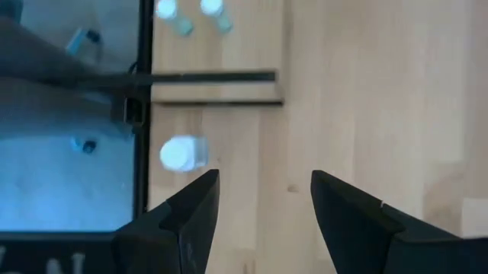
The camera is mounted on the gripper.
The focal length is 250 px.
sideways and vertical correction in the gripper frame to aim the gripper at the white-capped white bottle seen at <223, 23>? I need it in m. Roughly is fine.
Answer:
left by 0.04 m, then up by 0.08 m
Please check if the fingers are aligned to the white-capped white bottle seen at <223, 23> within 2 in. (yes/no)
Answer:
no
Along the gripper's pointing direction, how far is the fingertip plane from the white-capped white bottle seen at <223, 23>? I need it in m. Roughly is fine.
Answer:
0.27 m
